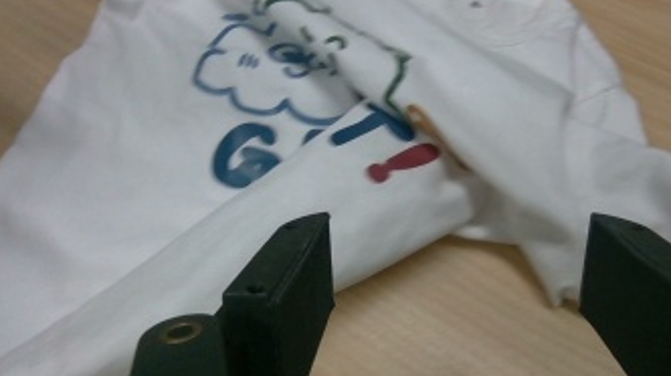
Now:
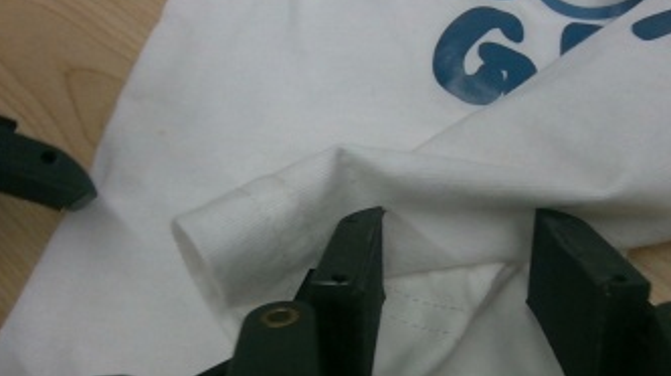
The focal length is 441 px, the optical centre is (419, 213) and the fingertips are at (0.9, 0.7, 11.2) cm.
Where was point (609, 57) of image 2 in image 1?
[312, 159]
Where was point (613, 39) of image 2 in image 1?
[317, 145]
